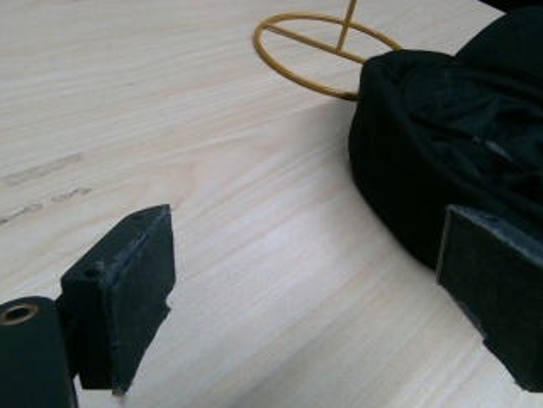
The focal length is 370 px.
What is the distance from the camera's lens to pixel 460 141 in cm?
21.3

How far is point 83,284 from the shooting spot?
6.4 cm

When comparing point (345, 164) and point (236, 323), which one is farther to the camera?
point (345, 164)

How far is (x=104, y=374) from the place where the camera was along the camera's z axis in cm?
6.9

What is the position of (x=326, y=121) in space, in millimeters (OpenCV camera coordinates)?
(41, -61, 272)

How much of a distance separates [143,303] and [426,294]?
0.152 meters

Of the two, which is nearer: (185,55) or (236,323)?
(236,323)

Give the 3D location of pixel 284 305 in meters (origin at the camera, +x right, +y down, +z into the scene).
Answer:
(0.006, 0.046, 0.167)

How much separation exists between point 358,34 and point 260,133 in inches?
8.83

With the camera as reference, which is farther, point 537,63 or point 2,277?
point 537,63

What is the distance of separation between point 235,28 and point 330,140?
172 millimetres

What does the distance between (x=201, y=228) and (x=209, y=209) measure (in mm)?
13

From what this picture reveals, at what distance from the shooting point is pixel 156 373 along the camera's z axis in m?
0.139

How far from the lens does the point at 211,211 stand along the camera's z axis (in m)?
0.196

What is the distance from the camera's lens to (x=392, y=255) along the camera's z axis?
19.8 cm

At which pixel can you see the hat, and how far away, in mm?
[509, 145], 224 mm

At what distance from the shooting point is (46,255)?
0.532ft

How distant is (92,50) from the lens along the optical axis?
280 mm
